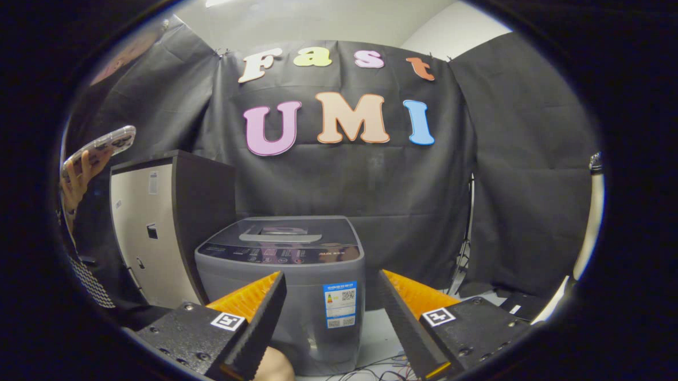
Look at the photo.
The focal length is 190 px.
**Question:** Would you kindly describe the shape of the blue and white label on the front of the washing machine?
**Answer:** The label is rectangular.

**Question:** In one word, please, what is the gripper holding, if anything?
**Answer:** Nothing

**Question:** Tell me which of the point at [475, 158] and the grey top-loading washing machine at [303, 290] sits nearer to the lens.
**Answer:** the grey top-loading washing machine at [303, 290]

**Question:** Say whether the point at [394, 183] is located less than 120 cm from the camera that shot this.
**Answer:** yes

**Question:** Given 200 cm, is the point at [252, 129] nearer the camera than that?
**Answer:** yes

**Question:** i need the depth for the spot at [467, 236]
**Answer:** about 81.3 cm

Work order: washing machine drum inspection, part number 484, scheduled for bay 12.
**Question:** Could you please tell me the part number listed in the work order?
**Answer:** Part number 484

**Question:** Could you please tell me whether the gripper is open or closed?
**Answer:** It is open.

